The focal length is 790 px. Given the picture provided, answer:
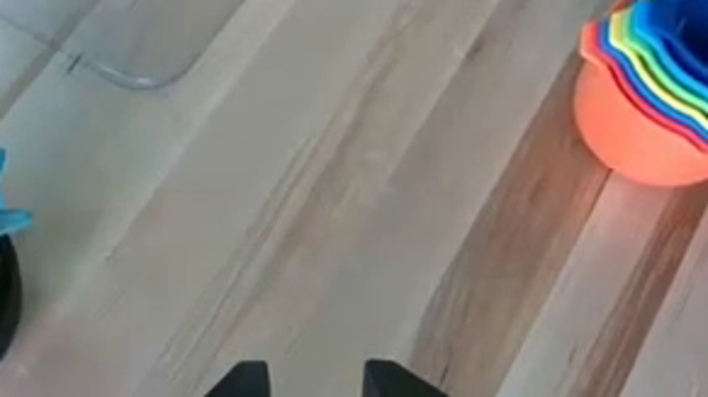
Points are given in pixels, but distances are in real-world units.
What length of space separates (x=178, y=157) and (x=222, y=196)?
1.19 inches

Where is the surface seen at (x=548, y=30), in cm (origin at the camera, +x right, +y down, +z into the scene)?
(9.7, -8.4, 42.4)

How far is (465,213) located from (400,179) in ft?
0.112

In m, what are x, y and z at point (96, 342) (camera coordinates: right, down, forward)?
(-0.114, 0.063, 0.333)

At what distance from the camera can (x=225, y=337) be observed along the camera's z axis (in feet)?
1.115

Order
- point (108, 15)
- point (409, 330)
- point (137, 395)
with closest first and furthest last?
point (137, 395), point (409, 330), point (108, 15)

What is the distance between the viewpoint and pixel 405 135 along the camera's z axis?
0.391 metres

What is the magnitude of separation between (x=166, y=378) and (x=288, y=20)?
195 millimetres

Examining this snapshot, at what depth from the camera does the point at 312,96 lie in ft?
1.300

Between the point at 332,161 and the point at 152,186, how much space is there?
87 mm

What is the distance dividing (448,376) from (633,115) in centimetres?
13.2

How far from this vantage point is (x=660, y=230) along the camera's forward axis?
0.380 meters

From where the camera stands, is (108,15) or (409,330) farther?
(108,15)

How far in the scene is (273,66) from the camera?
15.83 inches

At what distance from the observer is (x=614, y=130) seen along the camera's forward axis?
14.23 inches

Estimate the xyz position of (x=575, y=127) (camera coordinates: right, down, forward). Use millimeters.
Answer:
(104, -33, 399)

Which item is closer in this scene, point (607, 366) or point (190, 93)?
point (607, 366)

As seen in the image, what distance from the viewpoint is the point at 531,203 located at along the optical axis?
380mm

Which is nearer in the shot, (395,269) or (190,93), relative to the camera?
(395,269)

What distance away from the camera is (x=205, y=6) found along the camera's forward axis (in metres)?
0.414

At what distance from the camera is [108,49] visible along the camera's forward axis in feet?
1.305

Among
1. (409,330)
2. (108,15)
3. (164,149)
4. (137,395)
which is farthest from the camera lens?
(108,15)

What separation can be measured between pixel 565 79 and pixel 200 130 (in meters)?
0.182
